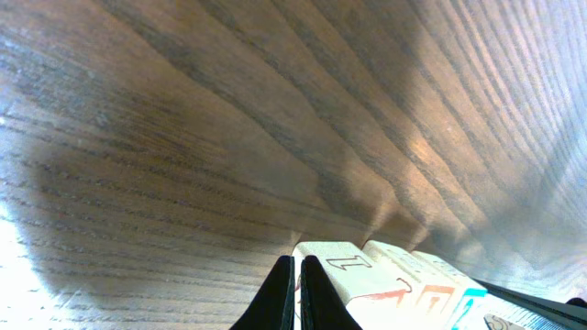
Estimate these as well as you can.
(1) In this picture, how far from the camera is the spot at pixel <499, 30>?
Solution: About 12.9 centimeters
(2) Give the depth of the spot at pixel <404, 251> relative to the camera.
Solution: About 14.4 centimeters
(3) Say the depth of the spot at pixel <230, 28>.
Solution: About 7.2 centimeters
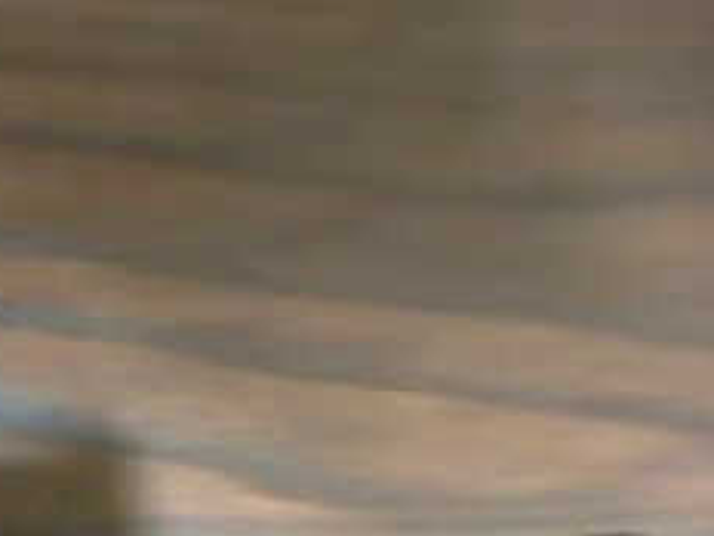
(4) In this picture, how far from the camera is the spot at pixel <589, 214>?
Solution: About 18.7 centimeters
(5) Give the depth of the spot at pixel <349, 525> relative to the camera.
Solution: About 17.3 centimeters
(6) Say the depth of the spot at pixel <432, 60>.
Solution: About 17.6 centimeters
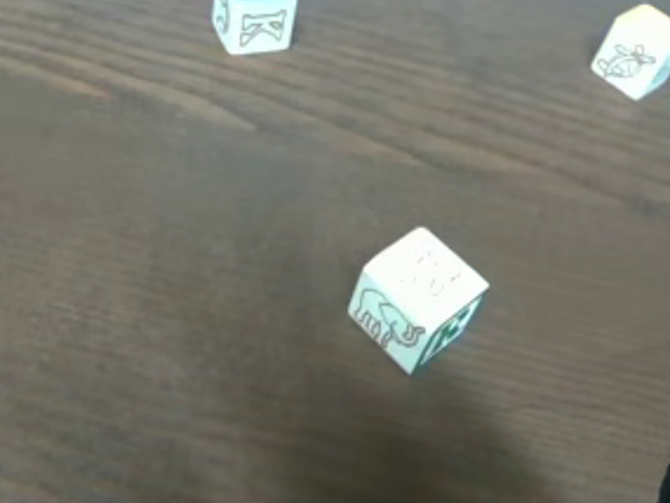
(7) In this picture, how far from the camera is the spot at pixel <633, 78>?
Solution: About 36.9 centimeters
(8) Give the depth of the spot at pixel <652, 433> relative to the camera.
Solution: About 26.0 centimeters
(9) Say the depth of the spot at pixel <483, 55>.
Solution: About 37.3 centimeters
